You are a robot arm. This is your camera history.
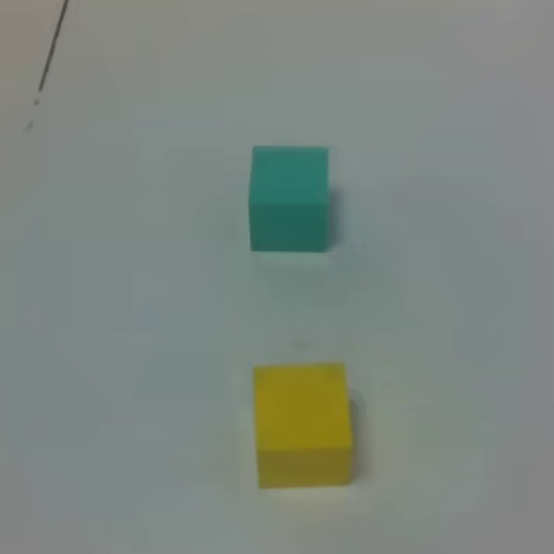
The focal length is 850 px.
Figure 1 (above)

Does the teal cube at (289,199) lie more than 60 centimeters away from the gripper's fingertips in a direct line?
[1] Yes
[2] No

2

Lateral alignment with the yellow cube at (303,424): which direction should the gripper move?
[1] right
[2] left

1

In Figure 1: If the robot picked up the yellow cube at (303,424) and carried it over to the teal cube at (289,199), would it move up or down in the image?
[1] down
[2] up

2

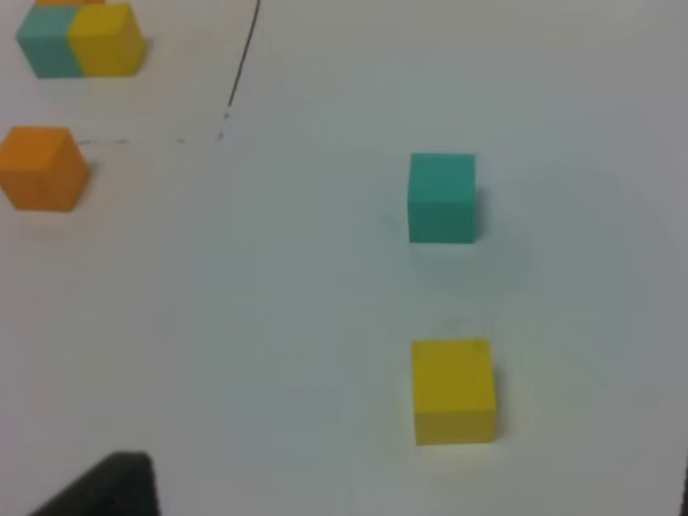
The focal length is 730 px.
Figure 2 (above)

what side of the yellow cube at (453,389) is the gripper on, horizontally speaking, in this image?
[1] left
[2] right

1

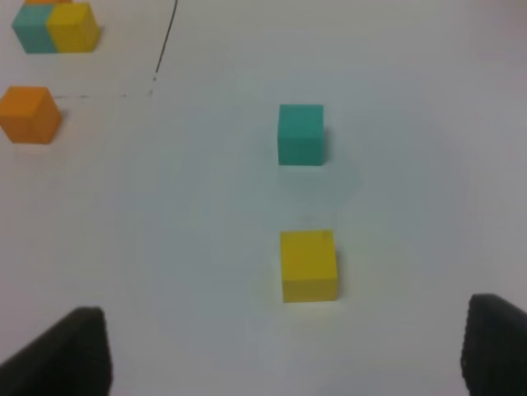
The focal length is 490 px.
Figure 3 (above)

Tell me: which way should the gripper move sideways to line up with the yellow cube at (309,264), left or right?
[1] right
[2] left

1

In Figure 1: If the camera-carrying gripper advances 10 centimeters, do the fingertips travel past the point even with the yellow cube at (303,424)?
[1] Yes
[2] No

2

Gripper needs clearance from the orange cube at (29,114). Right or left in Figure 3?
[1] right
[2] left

1

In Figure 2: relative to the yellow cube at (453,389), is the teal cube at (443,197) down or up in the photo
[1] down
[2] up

2

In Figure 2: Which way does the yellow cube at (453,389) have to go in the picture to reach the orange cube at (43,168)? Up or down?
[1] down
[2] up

2

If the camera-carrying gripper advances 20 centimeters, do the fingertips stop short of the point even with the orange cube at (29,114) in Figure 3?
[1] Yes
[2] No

1

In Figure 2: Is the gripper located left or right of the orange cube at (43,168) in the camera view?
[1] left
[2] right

2

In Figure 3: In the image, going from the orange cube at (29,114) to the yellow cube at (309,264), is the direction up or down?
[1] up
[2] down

2

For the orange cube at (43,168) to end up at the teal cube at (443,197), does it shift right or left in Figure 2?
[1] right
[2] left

1

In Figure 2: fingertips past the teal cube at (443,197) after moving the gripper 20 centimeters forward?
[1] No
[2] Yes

1

